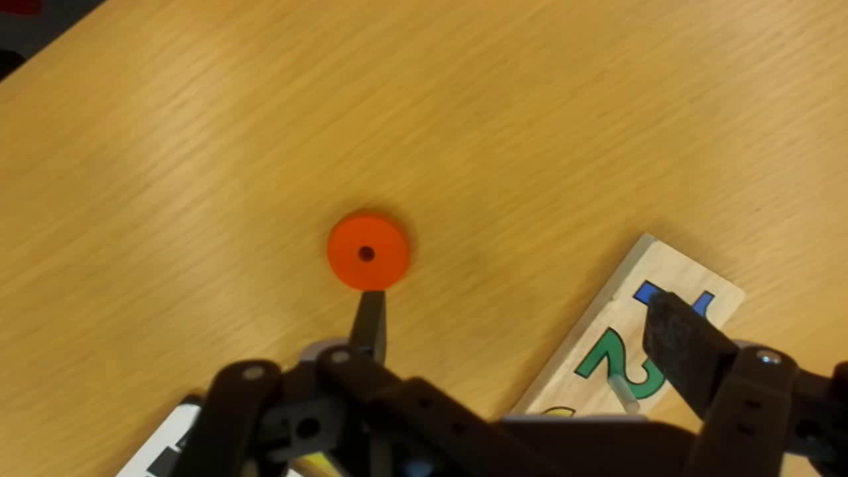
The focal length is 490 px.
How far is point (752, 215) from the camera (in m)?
0.220
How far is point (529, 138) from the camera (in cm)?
20.9
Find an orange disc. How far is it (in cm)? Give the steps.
Location: (366, 246)
Edge pixels: (327, 252), (409, 252)
Size in pixels = 409 - 327 = 82 px
Real size ≈ 3.6 cm
Distance from the camera = focal length * real size / size in pixels = 490 * 3.6 / 82 = 21.5 cm
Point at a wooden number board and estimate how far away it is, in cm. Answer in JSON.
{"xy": [599, 355], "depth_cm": 22.9}
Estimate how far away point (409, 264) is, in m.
0.228
